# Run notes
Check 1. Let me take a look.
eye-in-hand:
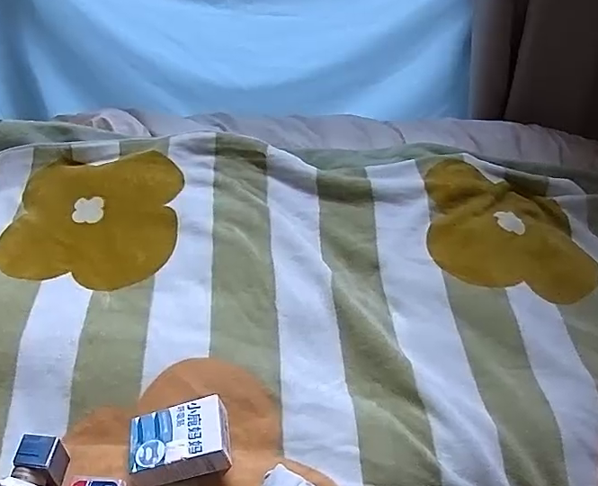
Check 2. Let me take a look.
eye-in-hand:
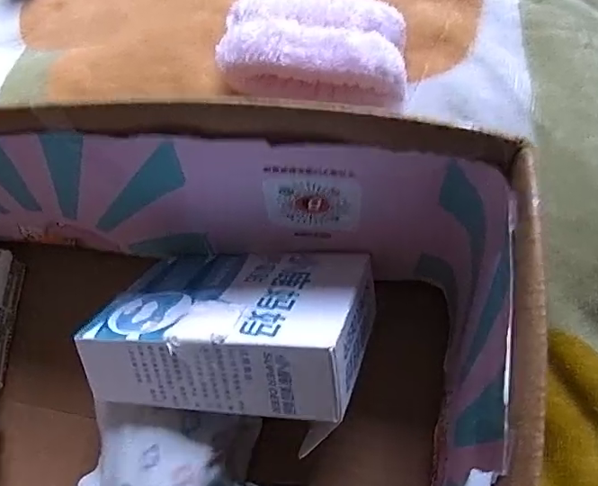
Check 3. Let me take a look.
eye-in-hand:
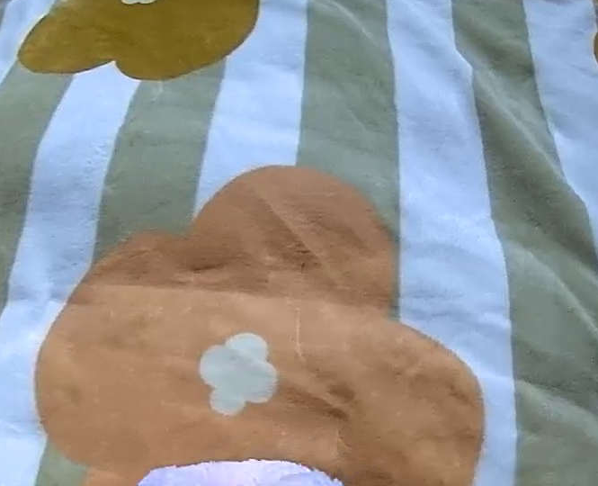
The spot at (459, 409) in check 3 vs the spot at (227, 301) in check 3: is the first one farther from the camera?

nope

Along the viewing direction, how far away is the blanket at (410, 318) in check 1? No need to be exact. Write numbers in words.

fifty-six centimetres

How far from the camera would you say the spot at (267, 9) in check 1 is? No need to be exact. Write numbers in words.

ninety-four centimetres

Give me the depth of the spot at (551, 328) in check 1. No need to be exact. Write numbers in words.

fifty-four centimetres

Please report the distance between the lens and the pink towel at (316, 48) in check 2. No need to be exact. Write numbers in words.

twenty-two centimetres

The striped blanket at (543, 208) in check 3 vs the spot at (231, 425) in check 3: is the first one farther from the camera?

yep

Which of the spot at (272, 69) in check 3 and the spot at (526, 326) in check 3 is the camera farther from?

the spot at (272, 69) in check 3

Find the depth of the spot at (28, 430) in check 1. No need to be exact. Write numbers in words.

forty-five centimetres

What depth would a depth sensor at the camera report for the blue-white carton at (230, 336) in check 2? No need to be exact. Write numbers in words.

fourteen centimetres

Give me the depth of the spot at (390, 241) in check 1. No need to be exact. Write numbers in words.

sixty-five centimetres

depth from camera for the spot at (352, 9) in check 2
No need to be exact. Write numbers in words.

twenty-three centimetres

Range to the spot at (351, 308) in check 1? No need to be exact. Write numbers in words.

fifty-seven centimetres

